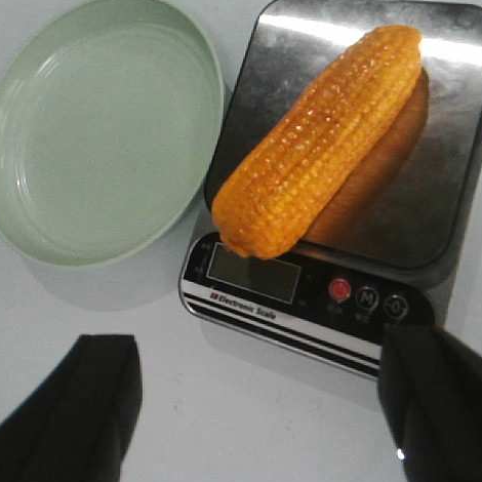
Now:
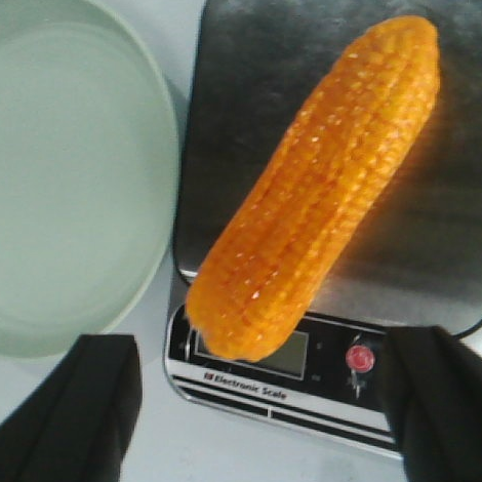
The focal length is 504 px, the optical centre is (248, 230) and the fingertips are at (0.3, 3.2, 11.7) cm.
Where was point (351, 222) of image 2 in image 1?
[346, 153]
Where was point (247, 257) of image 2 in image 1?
[266, 168]
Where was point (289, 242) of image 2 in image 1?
[299, 159]
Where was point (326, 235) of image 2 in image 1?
[327, 157]
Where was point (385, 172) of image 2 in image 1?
[374, 122]
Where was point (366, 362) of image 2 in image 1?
[344, 292]
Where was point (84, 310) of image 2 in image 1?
[118, 239]
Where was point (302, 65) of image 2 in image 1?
[324, 60]
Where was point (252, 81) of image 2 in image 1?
[287, 68]
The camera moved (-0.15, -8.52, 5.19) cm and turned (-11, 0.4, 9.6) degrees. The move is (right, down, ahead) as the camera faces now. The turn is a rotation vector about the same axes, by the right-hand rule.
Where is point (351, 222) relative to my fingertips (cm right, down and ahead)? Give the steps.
In image 1: (346, 153)
Lens distortion: small
Corrected for the turn = (346, 153) rotated by (11, -0.4, -9.6) degrees = (324, 34)
Disparity in y = 34 − 222 = -188 px
Pixels from centre = 34 − 230 = -196 px
Depth = (focal length × move down − pixels from centre × move ahead) ÷ disparity = (504 × (-8.52) − (-196) × 5.19) ÷ (-188) = (-4294.08 − (-1017.24)) ÷ (-188) = -3276.84 ÷ (-188) = 17.4 cm
Right of the camera = (x − centre x) × depth ÷ focal length = (351 − 248) × 17.4 ÷ 504 = 3.6 cm
Down from the camera = (y − centre y) × depth ÷ focal length = (222 − 230) × 17.4 ÷ 504 = -0.3 cm
Offset = (right, down, depth) − fingertips = (3.6, -0.3, 17.4) − (0.3, 3.2, 11.7) = (3.3, -3.5, 5.7) cm
Between the fingers? no
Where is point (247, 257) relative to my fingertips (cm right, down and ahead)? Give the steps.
In image 1: (266, 168)
Lens distortion: small
Corrected for the turn = (266, 168) rotated by (11, -0.4, -9.6) degrees = (244, 65)
Disparity in y = 65 − 257 = -192 px
Pixels from centre = 65 − 230 = -165 px
Depth = (focal length × move down − pixels from centre × move ahead) ÷ disparity = (504 × (-8.52) − (-165) × 5.19) ÷ (-192) = (-4294.08 − (-856.35)) ÷ (-192) = -3437.73 ÷ (-192) = 17.9 cm
Right of the camera = (x − centre x) × depth ÷ focal length = (247 − 248) × 17.9 ÷ 504 = 0.0 cm
Down from the camera = (y − centre y) × depth ÷ focal length = (257 − 230) × 17.9 ÷ 504 = 1.0 cm
Offset = (right, down, depth) − fingertips = (0.0, 1.0, 17.9) − (0.3, 3.2, 11.7) = (-0.3, -2.2, 6.2) cm
Between the fingers? no
